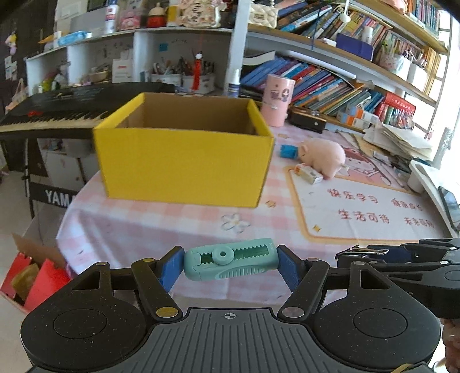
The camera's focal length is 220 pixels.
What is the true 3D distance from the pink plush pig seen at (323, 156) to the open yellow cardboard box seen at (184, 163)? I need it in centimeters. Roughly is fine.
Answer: 29 centimeters
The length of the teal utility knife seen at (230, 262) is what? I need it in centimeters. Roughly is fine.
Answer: I make the teal utility knife seen at (230, 262) about 6 centimeters.
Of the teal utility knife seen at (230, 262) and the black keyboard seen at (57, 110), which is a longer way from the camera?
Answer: The black keyboard sits farther back.
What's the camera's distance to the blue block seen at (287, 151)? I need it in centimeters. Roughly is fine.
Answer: Maybe 47 centimeters.
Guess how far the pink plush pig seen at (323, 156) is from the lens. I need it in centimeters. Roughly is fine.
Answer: Its depth is about 41 centimeters.
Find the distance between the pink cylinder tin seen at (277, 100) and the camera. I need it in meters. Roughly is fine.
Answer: It's 0.59 meters away.
